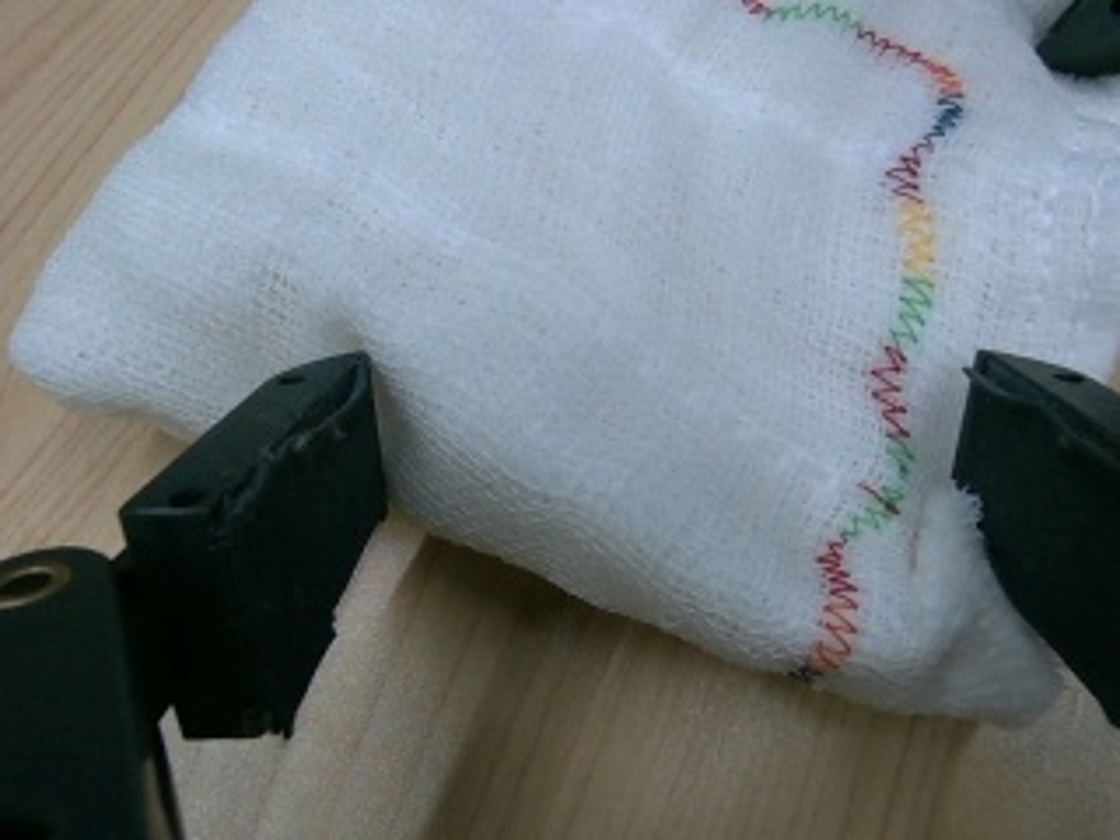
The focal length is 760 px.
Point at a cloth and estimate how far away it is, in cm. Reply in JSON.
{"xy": [670, 225], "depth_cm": 9.8}
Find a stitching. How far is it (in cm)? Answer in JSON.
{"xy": [887, 495], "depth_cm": 8.9}
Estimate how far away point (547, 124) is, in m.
0.101
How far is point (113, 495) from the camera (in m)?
0.115
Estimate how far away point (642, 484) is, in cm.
8.5
